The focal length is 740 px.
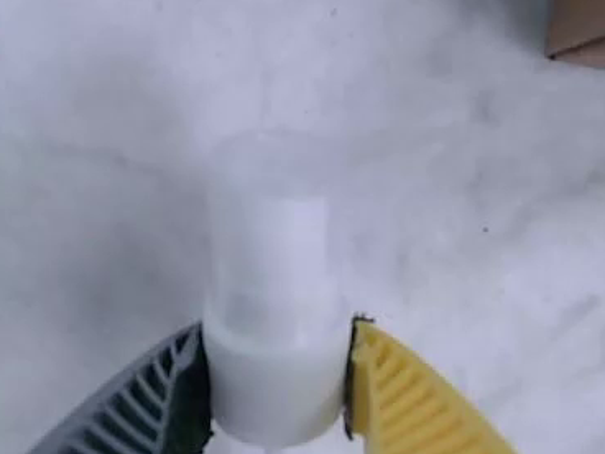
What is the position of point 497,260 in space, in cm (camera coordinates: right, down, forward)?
(3.8, 0.7, 14.7)

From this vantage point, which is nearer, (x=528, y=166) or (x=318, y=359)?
(x=318, y=359)

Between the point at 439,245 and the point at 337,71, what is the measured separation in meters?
0.039

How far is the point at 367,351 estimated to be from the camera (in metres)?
0.122

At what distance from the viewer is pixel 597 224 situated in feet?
0.484

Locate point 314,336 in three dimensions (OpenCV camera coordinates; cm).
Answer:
(0.2, 1.7, 11.6)

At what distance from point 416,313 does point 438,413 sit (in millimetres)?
42

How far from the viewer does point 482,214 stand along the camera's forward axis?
0.479 feet

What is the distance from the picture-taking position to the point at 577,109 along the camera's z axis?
14.6 centimetres

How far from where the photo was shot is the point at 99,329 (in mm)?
142

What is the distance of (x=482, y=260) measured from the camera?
0.147 meters

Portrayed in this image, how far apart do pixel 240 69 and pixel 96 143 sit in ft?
0.100

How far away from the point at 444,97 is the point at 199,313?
2.49 inches

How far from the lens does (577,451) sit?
150mm

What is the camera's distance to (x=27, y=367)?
0.141 m

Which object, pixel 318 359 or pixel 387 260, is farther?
pixel 387 260

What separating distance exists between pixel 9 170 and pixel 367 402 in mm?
79

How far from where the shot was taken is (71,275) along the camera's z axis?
0.141 meters

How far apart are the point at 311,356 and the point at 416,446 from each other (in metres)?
0.023

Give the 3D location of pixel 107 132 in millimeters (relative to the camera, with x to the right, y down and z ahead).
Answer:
(-37, -18, 139)

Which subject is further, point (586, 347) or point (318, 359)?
point (586, 347)
